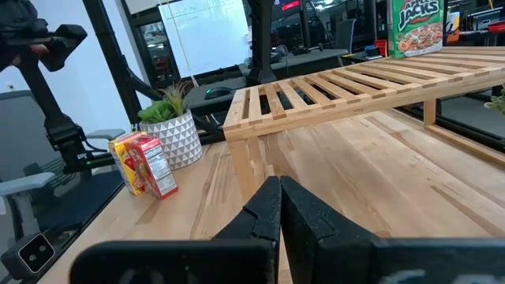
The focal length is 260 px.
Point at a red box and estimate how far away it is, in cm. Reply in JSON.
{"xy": [144, 149], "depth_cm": 48.3}
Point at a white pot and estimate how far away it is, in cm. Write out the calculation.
Position in the image: (176, 133)
Opposite edges: (166, 121), (179, 167)
Size in the image = sqrt((179 - 166)^2 + (167 - 121)^2) = 48 px
True size: about 12.0 cm
Distance from the camera = focal length * true size / size in the image = 260 * 12.0 / 48 = 65.0 cm
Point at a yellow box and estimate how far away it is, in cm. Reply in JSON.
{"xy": [123, 160], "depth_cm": 52.9}
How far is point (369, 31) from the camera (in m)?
3.128
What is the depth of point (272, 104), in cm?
33.2
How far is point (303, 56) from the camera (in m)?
1.232
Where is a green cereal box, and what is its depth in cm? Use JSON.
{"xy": [414, 15], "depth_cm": 40.9}
